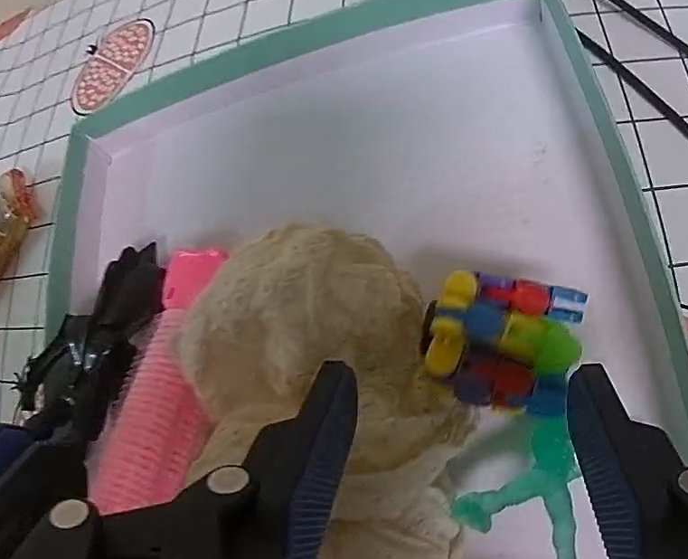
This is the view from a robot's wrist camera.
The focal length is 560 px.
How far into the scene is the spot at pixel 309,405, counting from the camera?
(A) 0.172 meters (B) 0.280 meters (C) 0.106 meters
C
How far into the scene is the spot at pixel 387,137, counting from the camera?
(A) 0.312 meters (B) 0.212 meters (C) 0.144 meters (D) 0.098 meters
B
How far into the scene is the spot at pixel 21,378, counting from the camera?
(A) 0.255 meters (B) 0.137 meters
A
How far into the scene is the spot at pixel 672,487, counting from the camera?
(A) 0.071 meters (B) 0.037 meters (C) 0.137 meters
A
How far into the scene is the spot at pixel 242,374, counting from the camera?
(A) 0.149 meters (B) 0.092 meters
A
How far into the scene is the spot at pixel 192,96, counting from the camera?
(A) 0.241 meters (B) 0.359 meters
A
